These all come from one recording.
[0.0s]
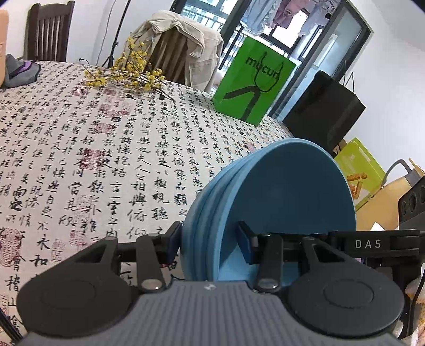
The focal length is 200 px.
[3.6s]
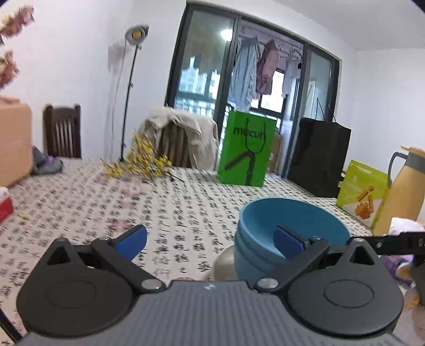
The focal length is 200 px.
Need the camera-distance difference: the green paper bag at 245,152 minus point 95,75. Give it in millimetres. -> -555
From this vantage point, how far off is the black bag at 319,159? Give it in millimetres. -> 823
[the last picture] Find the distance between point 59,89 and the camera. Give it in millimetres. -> 811
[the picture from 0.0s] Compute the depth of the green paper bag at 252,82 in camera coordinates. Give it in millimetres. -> 595
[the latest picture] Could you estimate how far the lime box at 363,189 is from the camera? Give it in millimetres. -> 602
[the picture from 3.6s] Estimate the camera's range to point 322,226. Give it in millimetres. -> 270
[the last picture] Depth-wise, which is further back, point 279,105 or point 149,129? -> point 279,105
